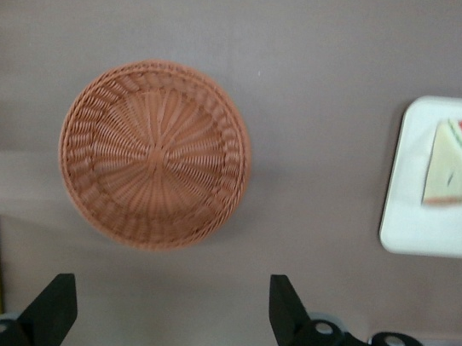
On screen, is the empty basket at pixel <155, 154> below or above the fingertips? Above
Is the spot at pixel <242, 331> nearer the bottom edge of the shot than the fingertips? Yes
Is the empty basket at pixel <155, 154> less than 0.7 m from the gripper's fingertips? Yes
